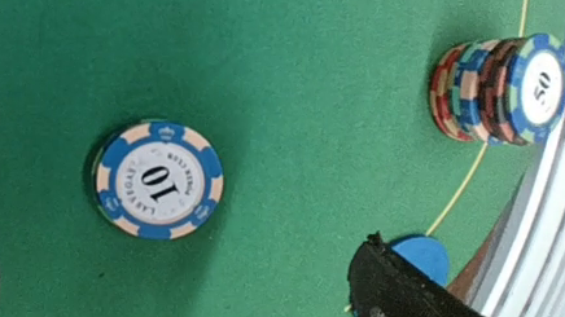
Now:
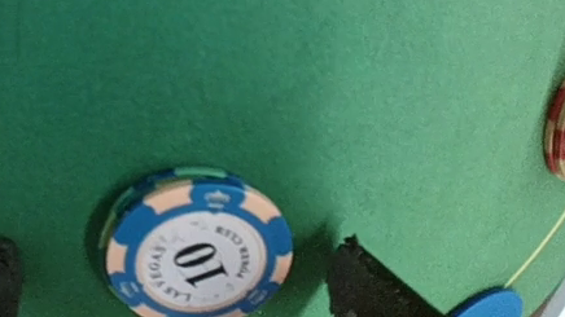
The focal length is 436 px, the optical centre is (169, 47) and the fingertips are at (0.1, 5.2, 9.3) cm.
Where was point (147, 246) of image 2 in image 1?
[123, 168]
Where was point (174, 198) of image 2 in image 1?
[139, 132]
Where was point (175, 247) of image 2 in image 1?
[141, 169]
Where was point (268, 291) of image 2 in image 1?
[209, 207]
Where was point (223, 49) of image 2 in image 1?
[168, 41]
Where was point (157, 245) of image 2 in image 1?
[129, 167]
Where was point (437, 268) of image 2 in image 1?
[352, 208]
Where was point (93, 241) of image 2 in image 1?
[88, 170]
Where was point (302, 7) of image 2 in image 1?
[217, 12]
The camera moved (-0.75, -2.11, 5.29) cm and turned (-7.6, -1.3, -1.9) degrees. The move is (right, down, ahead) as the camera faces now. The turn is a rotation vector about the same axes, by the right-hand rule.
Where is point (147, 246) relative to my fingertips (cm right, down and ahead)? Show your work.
Same point in image 1: (123, 168)
Lens distortion: significant, but it mostly cancels in the depth
With the camera's turn undone = (123, 168) rotated by (7.6, 1.3, 1.9) degrees = (131, 106)
Shift in y = 106 - 246 = -140 px
Pixels from centre = 106 - 47 = 59 px
Depth = (focal length × move down - pixels from centre × move ahead) / shift = (436 × (-2.11) - 59 × 5.29) / (-140) = (-919.96 - 312.11) / (-140) = -1232.07 / (-140) = 8.8 cm
Right of the camera ≈ -0.5 cm
Down from the camera ≈ 4.3 cm
From the fingertips = (right, down, depth) - fingertips = (-0.5, 4.3, 8.8) - (0.1, 5.2, 9.3) = (-0.6, -0.9, -0.5) cm
Between the fingers? maybe
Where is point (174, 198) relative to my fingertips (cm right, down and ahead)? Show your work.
Same point in image 1: (139, 132)
Lens distortion: small
With the camera's turn undone = (139, 132) rotated by (7.6, 1.3, 1.9) degrees = (148, 72)
Shift in y = 72 - 198 = -126 px
Pixels from centre = 72 - 47 = 25 px
Depth = (focal length × move down - pixels from centre × move ahead) / shift = (436 × (-2.11) - 25 × 5.29) / (-126) = (-919.96 - 132.25) / (-126) = -1052.21 / (-126) = 8.4 cm
Right of the camera = (x - centre x) × depth / focal length = (174 - 169) × 8.4 / 436 = 0.1 cm
Down from the camera = (y - centre y) × depth / focal length = (198 - 47) × 8.4 / 436 = 2.9 cm
From the fingertips = (right, down, depth) - fingertips = (0.1, 2.9, 8.4) - (0.1, 5.2, 9.3) = (0.0, -2.3, -0.9) cm
Between the fingers? no
